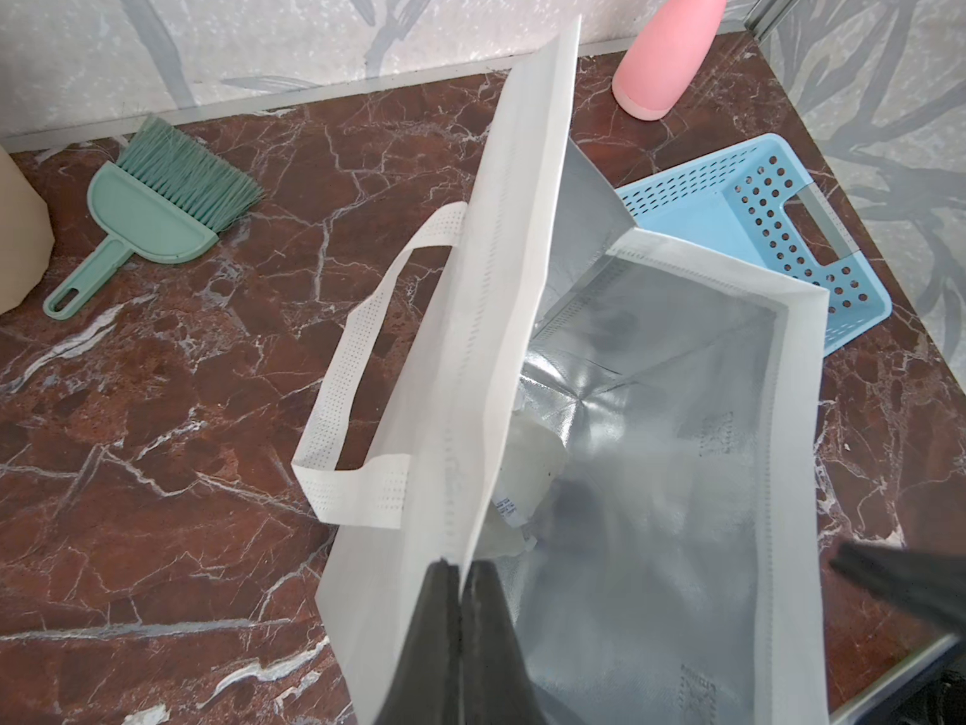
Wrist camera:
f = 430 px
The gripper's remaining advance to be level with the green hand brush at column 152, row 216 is 13 in.
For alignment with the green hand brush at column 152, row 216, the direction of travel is left.
